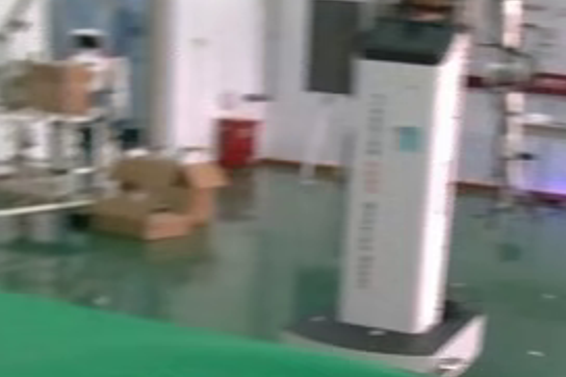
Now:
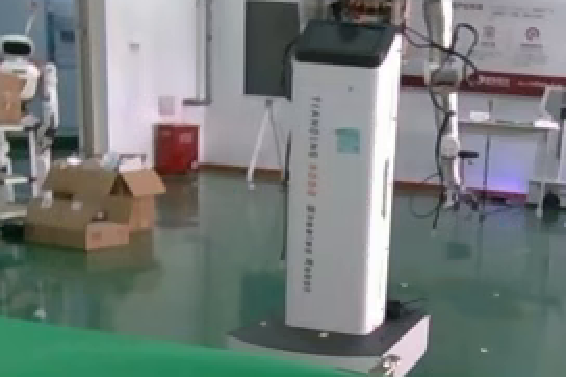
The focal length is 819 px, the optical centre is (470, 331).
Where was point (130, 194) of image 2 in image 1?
[191, 186]
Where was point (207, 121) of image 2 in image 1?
[268, 117]
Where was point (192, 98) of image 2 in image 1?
[254, 94]
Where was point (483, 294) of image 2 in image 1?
[536, 297]
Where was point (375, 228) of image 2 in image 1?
[432, 227]
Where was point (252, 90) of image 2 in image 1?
[313, 87]
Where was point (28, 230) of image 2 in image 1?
[92, 218]
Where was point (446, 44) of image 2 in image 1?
[507, 45]
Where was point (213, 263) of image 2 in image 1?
[268, 257]
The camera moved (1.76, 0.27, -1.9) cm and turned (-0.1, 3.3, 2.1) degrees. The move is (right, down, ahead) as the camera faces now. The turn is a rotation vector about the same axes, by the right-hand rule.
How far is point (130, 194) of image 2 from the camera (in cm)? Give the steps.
In image 1: (191, 186)
Lens distortion: small
With the camera's turn undone = (191, 186) rotated by (0.1, -3.3, -2.1) degrees = (132, 193)
Shift in x = 132 - 130 = 2 px, too small to triangulate
Estimated depth ≈ 488.9 cm
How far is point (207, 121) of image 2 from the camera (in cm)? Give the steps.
In image 1: (268, 117)
Lens distortion: small
With the camera's turn undone = (268, 117) rotated by (0.1, -3.3, -2.1) degrees = (209, 120)
Shift in x = 209 - 207 = 2 px, too small to triangulate
Estimated depth ≈ 686.8 cm
